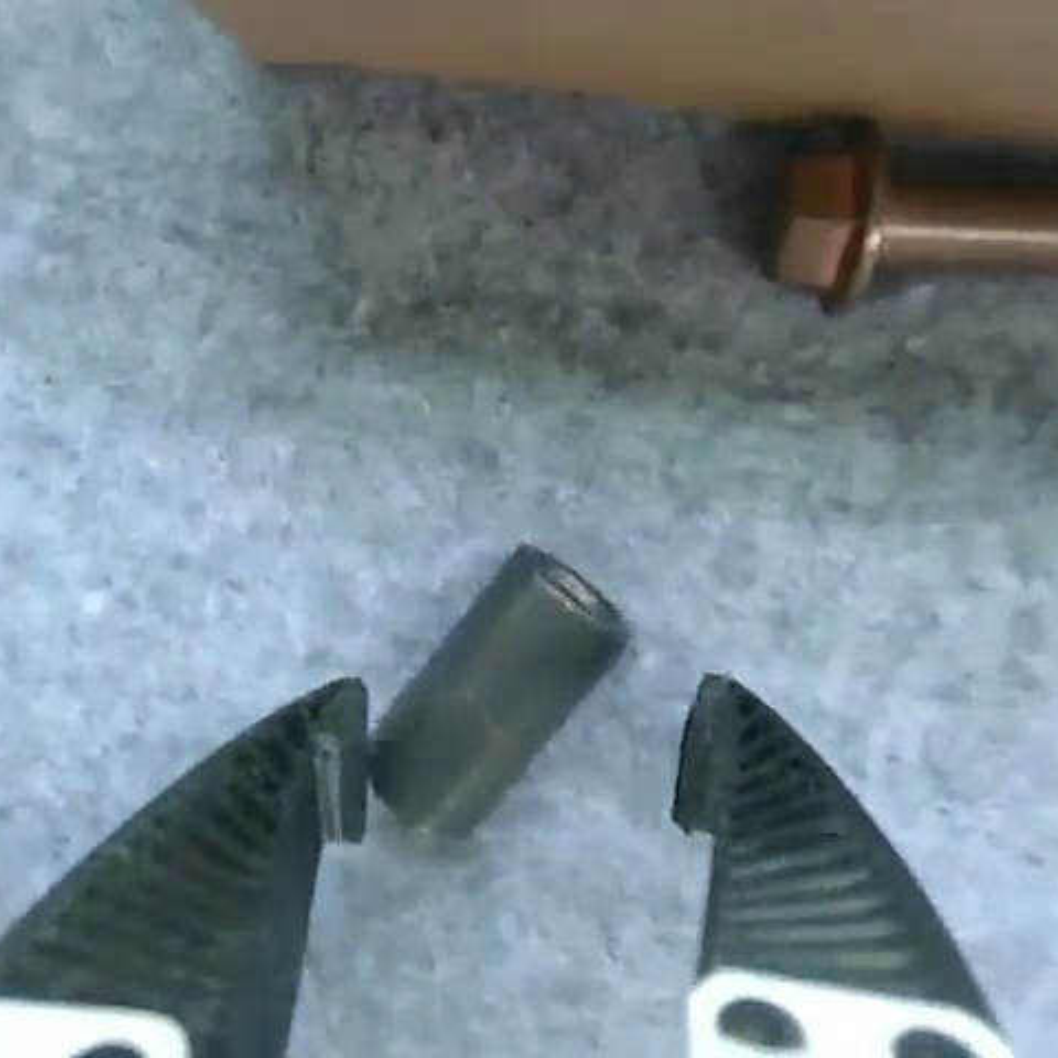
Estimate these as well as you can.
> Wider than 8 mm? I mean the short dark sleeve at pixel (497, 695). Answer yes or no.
Yes
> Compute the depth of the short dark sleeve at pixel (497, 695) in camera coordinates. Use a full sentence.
The z-distance from the camera to the short dark sleeve at pixel (497, 695) is 128 mm.
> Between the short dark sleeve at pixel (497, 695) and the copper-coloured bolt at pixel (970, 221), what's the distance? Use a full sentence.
From the short dark sleeve at pixel (497, 695) to the copper-coloured bolt at pixel (970, 221) it is 80 mm.
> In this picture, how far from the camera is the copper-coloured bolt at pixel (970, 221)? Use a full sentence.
The distance from the camera to the copper-coloured bolt at pixel (970, 221) is 118 mm.
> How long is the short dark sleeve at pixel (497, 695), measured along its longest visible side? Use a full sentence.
Tip to tip, the short dark sleeve at pixel (497, 695) measures about 40 mm.
